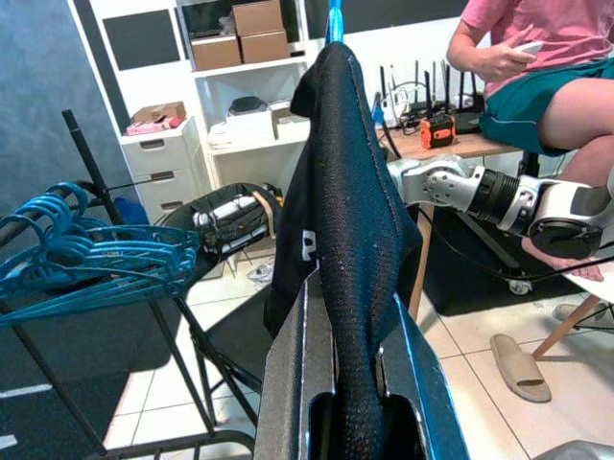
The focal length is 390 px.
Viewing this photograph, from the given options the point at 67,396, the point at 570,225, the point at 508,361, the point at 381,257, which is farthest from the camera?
the point at 508,361

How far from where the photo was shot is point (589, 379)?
1.16 metres

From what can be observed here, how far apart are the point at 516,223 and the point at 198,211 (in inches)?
28.84

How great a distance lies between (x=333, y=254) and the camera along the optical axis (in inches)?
3.24

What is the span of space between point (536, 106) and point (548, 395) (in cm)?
80.6

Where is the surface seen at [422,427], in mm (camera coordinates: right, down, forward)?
(18, 31, 61)

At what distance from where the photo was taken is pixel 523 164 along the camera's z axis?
1134 mm

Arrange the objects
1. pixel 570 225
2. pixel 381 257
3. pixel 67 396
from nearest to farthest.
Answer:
pixel 381 257 < pixel 570 225 < pixel 67 396

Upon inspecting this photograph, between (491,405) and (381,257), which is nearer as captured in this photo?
(381,257)

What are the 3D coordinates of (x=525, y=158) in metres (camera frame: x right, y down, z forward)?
(0.622, -0.210, 1.122)

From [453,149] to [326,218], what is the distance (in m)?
1.08

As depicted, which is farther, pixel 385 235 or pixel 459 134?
pixel 459 134

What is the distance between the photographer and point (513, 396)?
1.15 metres

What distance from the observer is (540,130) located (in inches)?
37.77

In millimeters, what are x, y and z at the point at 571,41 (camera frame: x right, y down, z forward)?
(662, -482, 982)

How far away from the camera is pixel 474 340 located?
1.37 metres

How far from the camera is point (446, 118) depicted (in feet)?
3.51

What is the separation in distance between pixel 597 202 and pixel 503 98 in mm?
789

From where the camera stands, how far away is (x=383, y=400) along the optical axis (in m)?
0.07

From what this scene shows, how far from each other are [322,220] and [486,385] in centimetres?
132.4

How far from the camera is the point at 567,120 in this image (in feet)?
3.01
